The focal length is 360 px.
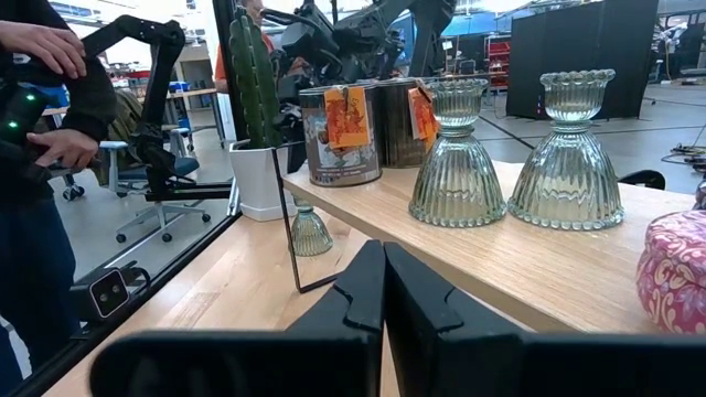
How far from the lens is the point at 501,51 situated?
4943mm

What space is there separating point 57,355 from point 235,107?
49.1 cm

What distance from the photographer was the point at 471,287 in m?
0.185

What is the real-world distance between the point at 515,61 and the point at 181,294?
5642 millimetres

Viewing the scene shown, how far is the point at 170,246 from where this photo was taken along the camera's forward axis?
239.2 cm

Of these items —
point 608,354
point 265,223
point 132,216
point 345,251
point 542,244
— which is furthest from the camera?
point 132,216

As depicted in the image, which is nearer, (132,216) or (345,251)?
(345,251)

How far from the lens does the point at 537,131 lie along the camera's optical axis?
4.463m

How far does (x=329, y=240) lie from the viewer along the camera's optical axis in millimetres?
556

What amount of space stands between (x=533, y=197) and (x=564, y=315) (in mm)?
102

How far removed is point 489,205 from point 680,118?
614.3 centimetres

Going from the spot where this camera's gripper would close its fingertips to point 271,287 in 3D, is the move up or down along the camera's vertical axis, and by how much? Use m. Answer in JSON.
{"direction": "down", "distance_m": 0.095}

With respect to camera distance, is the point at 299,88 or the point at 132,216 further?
the point at 132,216

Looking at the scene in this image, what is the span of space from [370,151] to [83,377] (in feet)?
1.144

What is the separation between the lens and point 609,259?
18.6 centimetres

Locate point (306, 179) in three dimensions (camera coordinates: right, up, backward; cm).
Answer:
(-4.9, 2.1, -38.2)

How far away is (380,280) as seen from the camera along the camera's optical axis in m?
0.078

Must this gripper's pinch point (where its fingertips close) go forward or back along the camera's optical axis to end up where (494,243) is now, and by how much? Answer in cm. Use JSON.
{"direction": "forward", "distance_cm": 10.5}

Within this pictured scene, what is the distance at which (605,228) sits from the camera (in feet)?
0.715

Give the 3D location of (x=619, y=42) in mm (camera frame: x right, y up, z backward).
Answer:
(3183, 1860, -4223)

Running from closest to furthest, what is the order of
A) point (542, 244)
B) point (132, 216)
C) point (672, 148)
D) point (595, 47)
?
point (542, 244) → point (132, 216) → point (672, 148) → point (595, 47)

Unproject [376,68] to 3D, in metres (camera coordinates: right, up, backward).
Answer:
(0.039, 0.208, -0.576)

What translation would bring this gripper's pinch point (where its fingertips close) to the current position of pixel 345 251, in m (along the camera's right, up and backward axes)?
(-0.020, -0.061, -0.424)

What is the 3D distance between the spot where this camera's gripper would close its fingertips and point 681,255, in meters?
0.096

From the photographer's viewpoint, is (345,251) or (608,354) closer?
(608,354)

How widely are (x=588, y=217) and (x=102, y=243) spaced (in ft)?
9.759

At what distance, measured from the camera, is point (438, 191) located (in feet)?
0.814
